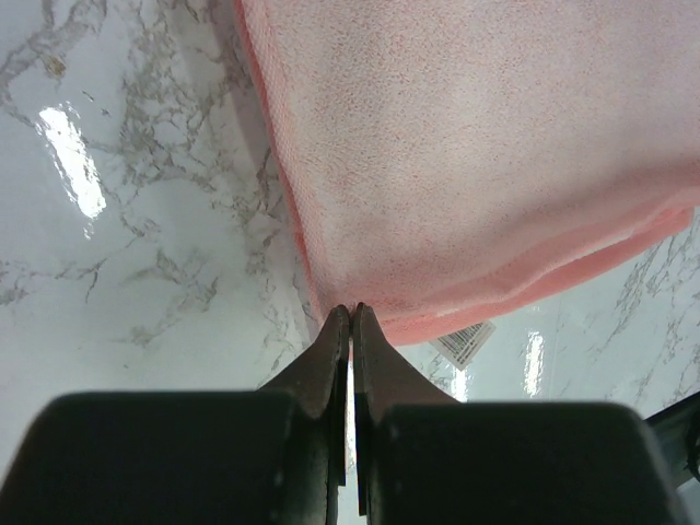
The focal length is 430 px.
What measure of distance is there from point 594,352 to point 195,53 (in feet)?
0.921

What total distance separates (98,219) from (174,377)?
68mm

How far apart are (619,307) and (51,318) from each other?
0.298m

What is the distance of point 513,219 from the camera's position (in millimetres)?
197

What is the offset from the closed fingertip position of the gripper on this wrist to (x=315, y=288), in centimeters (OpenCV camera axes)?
(-1.4, -0.9, 1.9)

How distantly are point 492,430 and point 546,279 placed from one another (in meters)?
0.206

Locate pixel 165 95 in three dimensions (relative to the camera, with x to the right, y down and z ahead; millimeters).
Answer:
(-59, -52, 131)

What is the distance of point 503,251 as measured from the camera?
0.200 meters

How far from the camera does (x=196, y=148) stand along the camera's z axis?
0.140 m

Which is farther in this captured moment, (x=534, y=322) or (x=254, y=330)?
(x=534, y=322)

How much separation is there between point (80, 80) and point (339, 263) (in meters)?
0.101

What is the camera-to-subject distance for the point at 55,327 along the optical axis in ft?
0.471

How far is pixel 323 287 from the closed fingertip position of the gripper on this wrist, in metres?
0.025

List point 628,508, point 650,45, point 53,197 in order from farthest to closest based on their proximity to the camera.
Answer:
point 650,45
point 53,197
point 628,508

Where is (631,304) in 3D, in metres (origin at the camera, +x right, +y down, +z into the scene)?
(0.177, 0.026, 0.274)

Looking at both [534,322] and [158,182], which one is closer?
[158,182]

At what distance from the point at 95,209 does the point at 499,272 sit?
0.166 metres

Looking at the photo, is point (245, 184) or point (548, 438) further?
point (245, 184)

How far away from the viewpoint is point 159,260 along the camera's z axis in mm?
149

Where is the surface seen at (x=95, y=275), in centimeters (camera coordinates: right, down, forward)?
(-8.7, 0.4, 14.2)

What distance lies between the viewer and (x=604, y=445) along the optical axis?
0.032 metres

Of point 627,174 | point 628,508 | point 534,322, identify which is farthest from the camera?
point 534,322

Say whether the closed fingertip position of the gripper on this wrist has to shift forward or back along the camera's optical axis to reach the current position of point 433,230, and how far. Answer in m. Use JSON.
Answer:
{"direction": "forward", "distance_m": 0.032}

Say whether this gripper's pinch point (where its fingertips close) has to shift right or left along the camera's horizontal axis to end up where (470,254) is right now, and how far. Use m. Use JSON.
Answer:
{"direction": "right", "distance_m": 0.053}

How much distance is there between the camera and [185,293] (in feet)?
0.514

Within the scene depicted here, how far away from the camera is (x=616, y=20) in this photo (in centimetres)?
17.9

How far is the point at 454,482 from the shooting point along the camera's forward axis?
0.100ft
